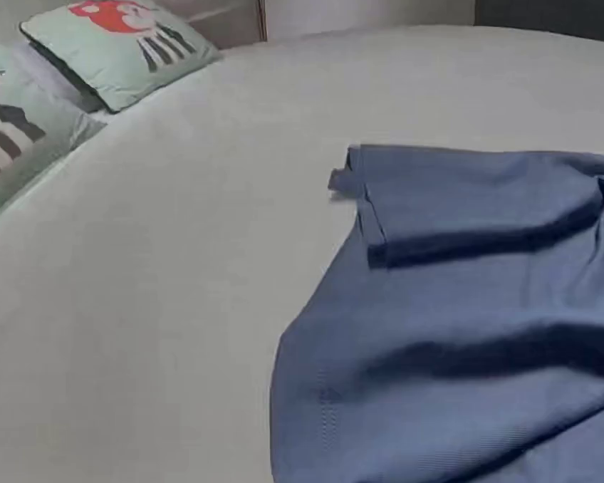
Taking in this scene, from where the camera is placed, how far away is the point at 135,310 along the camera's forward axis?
0.21m

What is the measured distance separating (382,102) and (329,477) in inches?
14.24

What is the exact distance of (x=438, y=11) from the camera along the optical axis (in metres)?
2.31

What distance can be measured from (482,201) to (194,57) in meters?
1.01

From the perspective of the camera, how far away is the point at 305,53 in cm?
82.8

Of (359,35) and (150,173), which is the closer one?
(150,173)

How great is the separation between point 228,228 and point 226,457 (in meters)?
0.15

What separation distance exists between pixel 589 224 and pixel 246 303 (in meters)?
0.17

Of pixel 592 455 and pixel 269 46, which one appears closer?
pixel 592 455

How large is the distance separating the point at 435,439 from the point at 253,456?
0.06 metres

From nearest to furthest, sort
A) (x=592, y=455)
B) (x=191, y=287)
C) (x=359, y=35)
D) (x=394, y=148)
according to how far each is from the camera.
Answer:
(x=592, y=455)
(x=191, y=287)
(x=394, y=148)
(x=359, y=35)

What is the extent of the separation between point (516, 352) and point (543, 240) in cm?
6.2

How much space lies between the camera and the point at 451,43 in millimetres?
737

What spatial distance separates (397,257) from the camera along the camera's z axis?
7.12 inches

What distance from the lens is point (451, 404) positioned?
13.3 cm

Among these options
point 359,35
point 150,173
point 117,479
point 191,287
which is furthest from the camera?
point 359,35

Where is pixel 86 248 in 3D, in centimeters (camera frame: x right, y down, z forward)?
(-16.6, -0.5, 29.4)

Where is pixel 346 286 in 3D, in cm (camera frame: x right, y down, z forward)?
(1.9, 1.9, 17.4)

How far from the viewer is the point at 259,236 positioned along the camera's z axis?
231 mm

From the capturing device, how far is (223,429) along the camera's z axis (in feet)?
0.44

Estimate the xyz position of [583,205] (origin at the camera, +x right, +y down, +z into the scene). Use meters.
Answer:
(0.136, -0.026, 0.169)

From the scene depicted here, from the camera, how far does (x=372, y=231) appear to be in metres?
0.19
